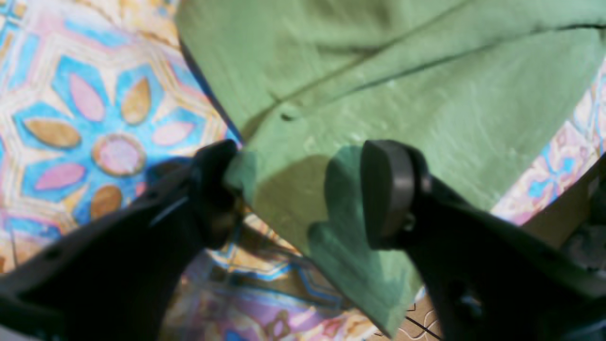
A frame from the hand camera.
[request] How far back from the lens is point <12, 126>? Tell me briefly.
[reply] From the lens, point <12, 126> is about 78 mm away.
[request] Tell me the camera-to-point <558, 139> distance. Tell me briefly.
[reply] In camera coordinates, point <558, 139> has a depth of 175 mm.
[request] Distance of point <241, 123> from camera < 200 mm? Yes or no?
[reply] Yes.
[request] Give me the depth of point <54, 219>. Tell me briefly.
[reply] Looking through the camera, point <54, 219> is about 87 mm away.
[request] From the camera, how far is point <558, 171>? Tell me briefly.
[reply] Point <558, 171> appears at a camera distance of 182 mm.
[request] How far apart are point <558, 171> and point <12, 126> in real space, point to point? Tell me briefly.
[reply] The direct distance between point <558, 171> and point <12, 126> works out to 292 mm.
